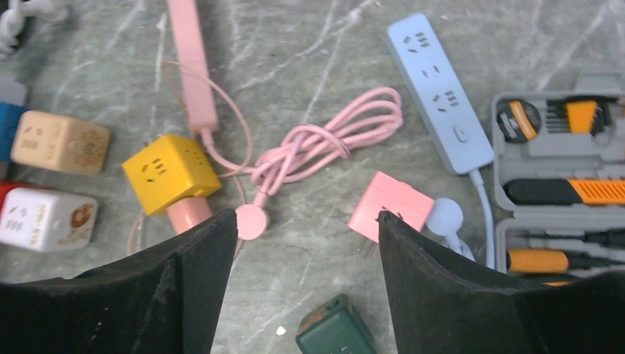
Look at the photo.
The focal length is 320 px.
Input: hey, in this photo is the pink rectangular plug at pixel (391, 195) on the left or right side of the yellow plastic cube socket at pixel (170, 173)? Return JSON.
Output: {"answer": "right"}
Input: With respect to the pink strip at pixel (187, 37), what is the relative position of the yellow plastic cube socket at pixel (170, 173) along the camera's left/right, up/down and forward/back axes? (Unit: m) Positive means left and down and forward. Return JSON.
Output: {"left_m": 0.001, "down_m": 0.144, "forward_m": -0.036}
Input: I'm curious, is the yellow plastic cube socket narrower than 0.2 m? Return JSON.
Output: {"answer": true}
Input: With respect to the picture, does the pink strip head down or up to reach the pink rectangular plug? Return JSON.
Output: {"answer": "down"}
